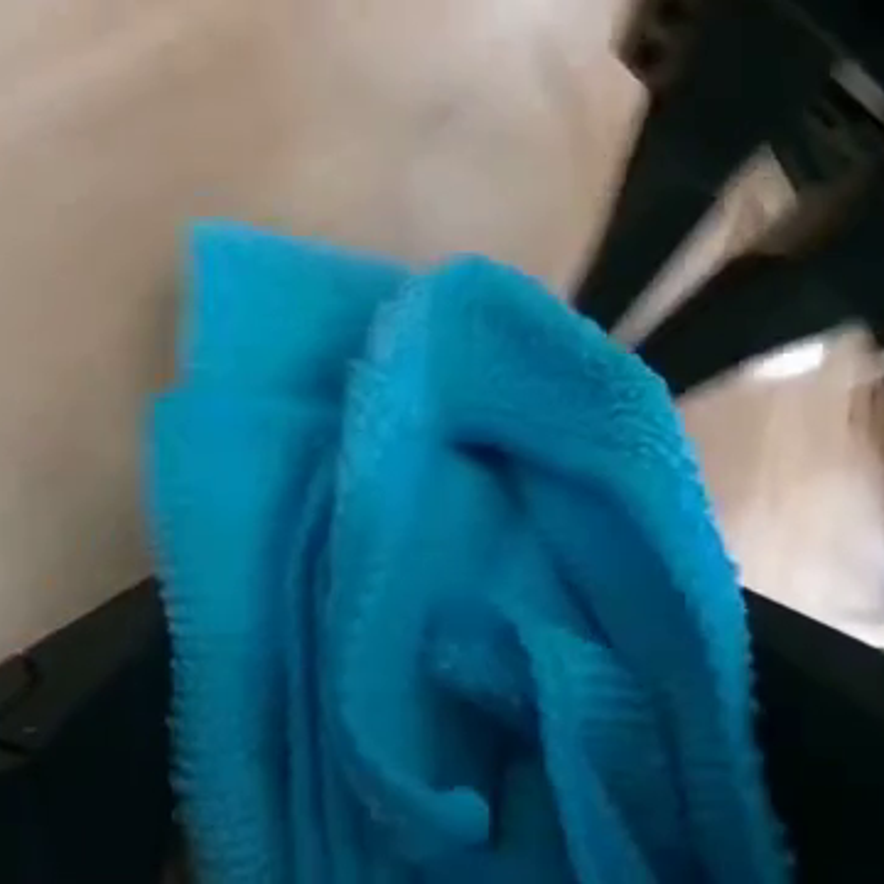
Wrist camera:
(1) So how far away from us is the blue towel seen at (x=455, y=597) in this picture? No need to be exact.
Solution: Close to 91 mm.
